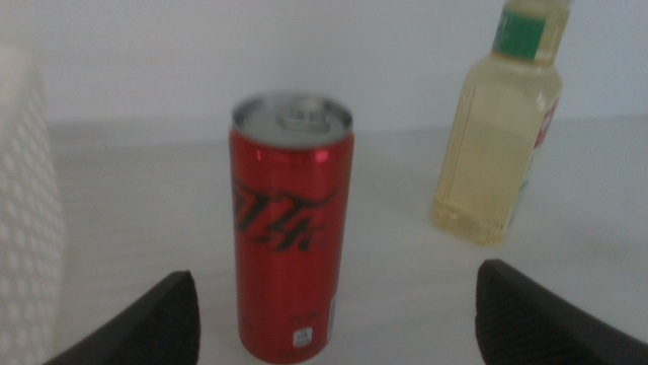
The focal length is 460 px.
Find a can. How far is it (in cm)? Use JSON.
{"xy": [292, 228], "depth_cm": 20.4}
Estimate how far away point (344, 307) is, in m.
0.30
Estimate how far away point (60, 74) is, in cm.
41.5
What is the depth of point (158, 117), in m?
0.46
